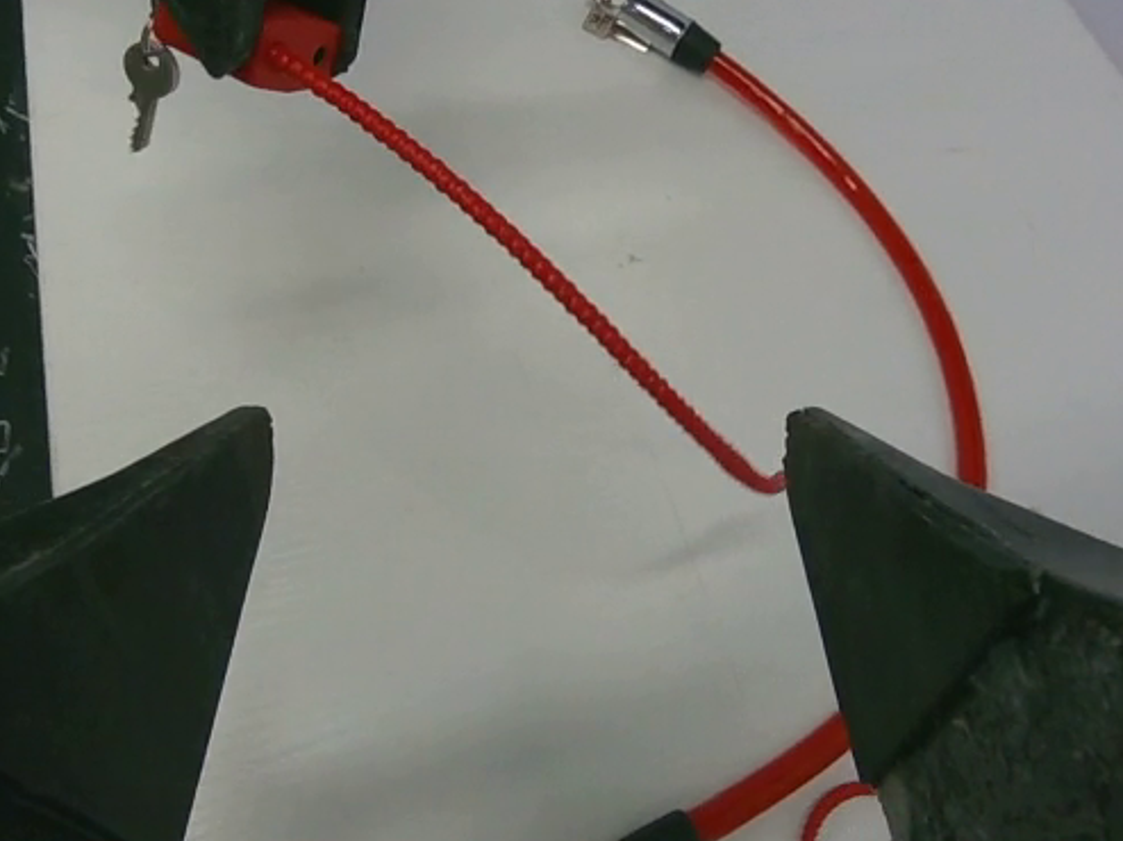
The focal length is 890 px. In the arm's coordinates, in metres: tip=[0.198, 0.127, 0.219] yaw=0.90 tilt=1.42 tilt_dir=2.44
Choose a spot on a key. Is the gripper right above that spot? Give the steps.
Key: at (151, 67)
Where the gripper would land: (401, 664)
Error right in the image ≈ -0.091 m
Error up in the image ≈ 0.117 m
Image right, in the arm's axes = (cos(yaw), sin(yaw)) = (cos(0.90), sin(0.90)) = (0.622, 0.783)
Image up, in the arm's axes = (-sin(yaw), cos(yaw)) = (-0.783, 0.622)
Move = error right · image right + error up · image up = -0.091 · (0.622, 0.783) + 0.117 · (-0.783, 0.622) = (-0.148, 0.002) m
New position = tip + move = (0.198, 0.127) + (-0.148, 0.002) = (0.050, 0.129) m
Length of the move = √((-0.148)² + 0.002²) = 0.148 m
Lined up (within 0.02 m)? 0.148 ≥ 0.02, so no
